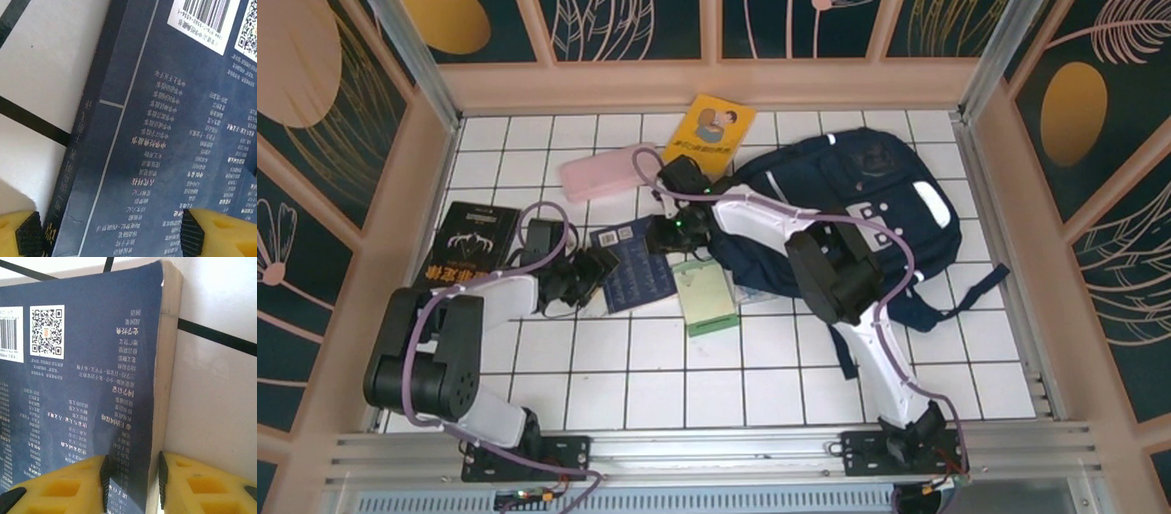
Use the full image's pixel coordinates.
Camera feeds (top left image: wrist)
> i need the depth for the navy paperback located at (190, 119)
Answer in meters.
0.113 meters or so.
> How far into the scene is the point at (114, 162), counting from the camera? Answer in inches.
The point at (114, 162) sits about 3.7 inches away.
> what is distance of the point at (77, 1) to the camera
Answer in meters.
It's about 0.081 meters away.
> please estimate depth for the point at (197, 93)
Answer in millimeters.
The camera is 111 millimeters from the point at (197, 93).
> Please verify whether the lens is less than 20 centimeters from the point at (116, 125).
yes
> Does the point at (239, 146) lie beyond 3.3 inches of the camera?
yes
